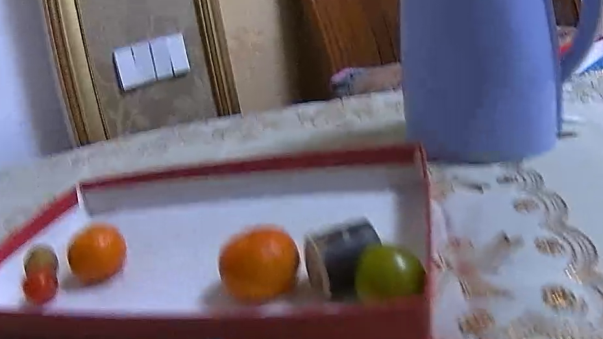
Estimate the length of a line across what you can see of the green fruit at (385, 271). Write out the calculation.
Actual size ≈ 3.2 cm
Edges: (356, 274), (424, 267)
Size in the image = sqrt((424 - 356)^2 + (274 - 267)^2) = 68 px
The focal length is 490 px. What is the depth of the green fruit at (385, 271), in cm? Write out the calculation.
Depth = focal length * actual size / size in the image = 490 * 3.2 / 68 = 23.1 cm
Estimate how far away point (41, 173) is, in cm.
61.5
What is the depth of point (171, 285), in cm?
28.5
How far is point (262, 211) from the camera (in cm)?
35.9
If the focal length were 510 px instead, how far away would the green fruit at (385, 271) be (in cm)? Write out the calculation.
Depth = focal length * actual size / size in the image = 510 * 3.2 / 68 = 24.0 cm
